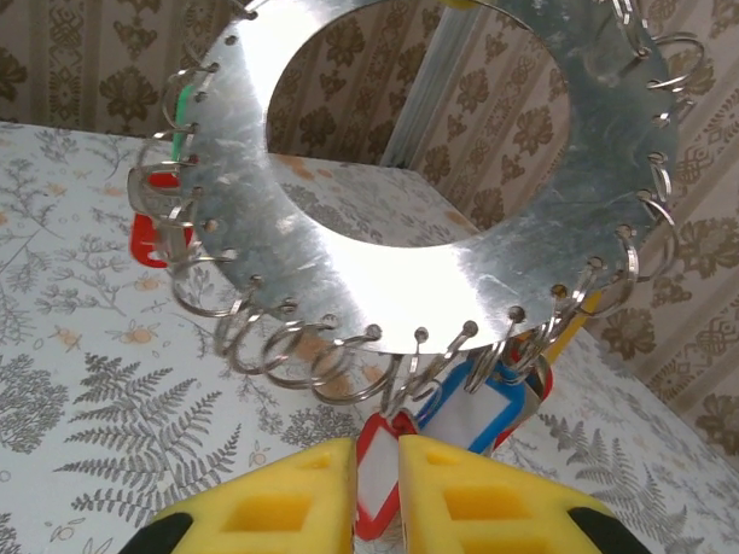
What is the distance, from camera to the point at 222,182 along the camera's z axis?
0.133 metres

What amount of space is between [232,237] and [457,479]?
86mm

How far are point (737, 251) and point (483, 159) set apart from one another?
1.233 feet

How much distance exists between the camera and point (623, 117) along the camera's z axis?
0.400ft

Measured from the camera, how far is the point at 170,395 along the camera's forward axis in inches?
12.17

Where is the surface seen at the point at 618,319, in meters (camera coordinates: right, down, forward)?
(0.322, 0.054, 0.602)

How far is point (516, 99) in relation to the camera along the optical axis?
71.2 cm

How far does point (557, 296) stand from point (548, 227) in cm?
1.7

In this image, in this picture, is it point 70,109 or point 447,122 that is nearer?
point 70,109

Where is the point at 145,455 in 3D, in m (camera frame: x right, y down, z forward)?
(-0.130, 0.104, 0.272)

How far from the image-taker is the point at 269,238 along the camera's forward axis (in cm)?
12.5

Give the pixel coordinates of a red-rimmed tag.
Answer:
(376, 496)

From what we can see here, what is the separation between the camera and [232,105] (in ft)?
0.464

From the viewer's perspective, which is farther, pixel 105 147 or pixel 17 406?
pixel 105 147

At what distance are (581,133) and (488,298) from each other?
0.169ft

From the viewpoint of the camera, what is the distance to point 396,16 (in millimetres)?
724

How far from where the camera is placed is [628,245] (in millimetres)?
111

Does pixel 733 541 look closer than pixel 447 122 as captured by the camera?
Yes
